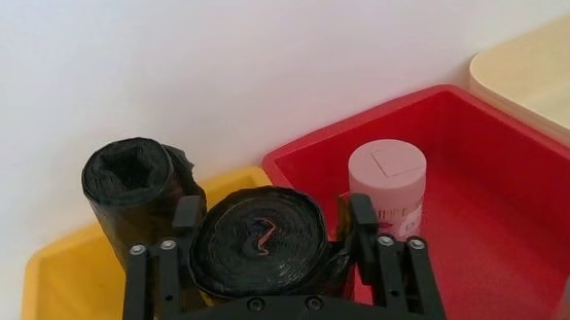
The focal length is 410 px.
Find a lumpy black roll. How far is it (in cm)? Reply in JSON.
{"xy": [257, 261], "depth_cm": 15.0}
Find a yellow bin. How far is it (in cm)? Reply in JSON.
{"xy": [47, 319], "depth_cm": 26.0}
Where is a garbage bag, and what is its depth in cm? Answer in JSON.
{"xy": [135, 180], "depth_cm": 18.0}
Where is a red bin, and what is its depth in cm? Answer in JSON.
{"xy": [470, 149], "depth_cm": 34.6}
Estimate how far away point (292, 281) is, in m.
0.14
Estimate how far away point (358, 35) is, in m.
0.31
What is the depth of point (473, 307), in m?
0.27
